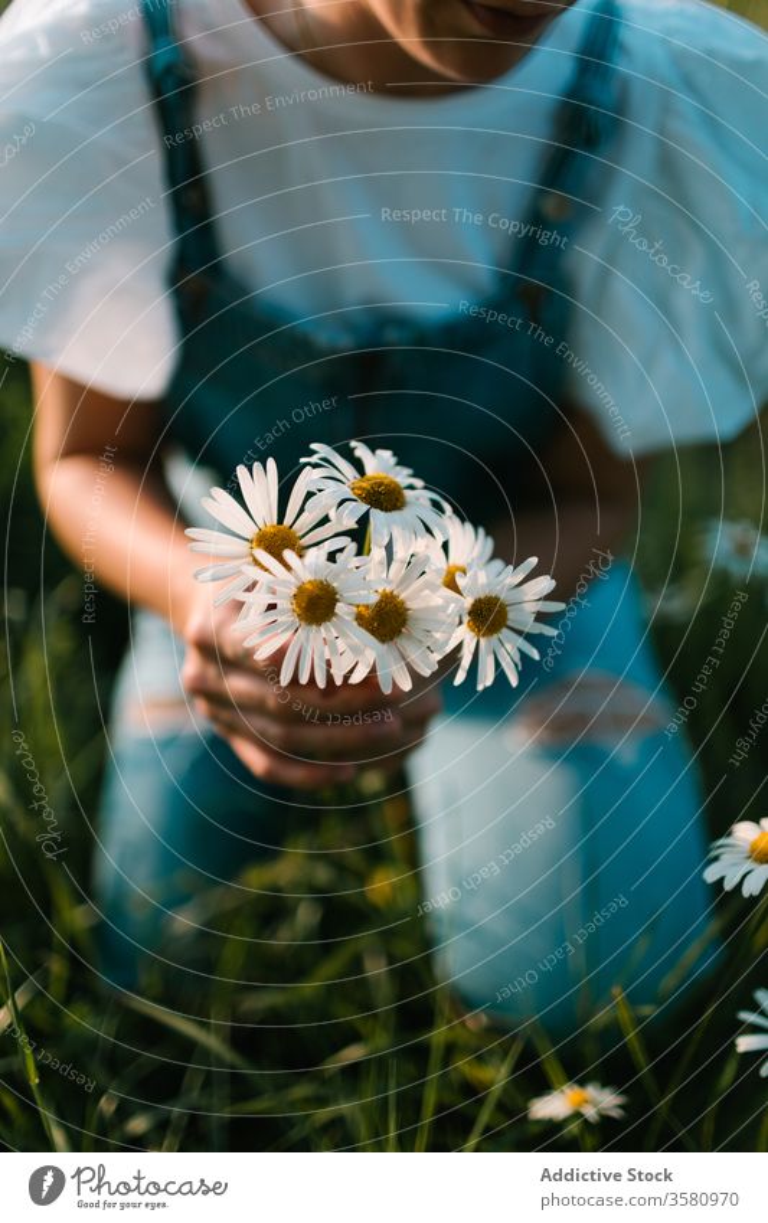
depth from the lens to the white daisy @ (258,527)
around 637 mm
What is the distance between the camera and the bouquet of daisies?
around 638 mm
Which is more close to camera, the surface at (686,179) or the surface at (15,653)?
the surface at (686,179)
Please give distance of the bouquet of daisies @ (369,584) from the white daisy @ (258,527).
around 43 mm
